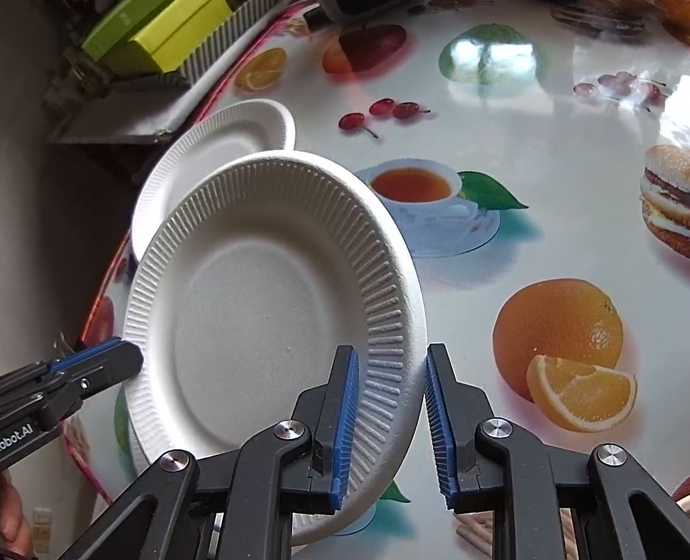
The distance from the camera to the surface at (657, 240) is 6 in.
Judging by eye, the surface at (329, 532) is 4 in from the camera.
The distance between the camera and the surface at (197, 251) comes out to 7 in.
